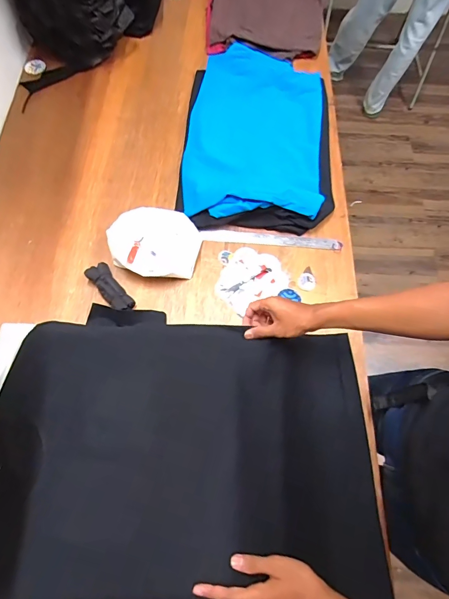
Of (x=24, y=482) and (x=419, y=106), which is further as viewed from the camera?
(x=419, y=106)

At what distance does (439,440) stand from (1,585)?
25.33 inches

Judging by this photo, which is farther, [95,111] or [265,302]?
[95,111]

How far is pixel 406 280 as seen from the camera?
1.69m

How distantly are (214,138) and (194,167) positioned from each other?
0.10 m

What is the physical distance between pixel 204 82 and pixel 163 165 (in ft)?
0.98

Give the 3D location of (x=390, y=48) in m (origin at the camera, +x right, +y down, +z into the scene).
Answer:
(0.996, -1.503, 2.098)

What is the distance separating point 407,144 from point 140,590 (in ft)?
7.88

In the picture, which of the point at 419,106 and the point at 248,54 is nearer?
the point at 248,54

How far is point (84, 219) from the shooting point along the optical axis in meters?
0.85

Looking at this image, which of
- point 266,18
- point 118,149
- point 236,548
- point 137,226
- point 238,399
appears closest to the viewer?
point 236,548

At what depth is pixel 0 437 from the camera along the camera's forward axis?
0.57 m

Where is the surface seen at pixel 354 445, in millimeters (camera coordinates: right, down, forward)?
(228, 256, 599)

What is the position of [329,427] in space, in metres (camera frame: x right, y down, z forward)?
(0.187, 0.228, 0.613)

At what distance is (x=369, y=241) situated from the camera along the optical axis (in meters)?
1.75

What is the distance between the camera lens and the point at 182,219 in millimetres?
811

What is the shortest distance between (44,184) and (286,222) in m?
0.60

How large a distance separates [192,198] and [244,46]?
490 mm

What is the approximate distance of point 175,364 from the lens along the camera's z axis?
0.63 metres

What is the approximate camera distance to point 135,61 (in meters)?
1.03

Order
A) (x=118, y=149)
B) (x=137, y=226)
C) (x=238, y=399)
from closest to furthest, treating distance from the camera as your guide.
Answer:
(x=238, y=399), (x=137, y=226), (x=118, y=149)

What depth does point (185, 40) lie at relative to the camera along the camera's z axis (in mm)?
1117

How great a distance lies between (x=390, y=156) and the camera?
1988mm
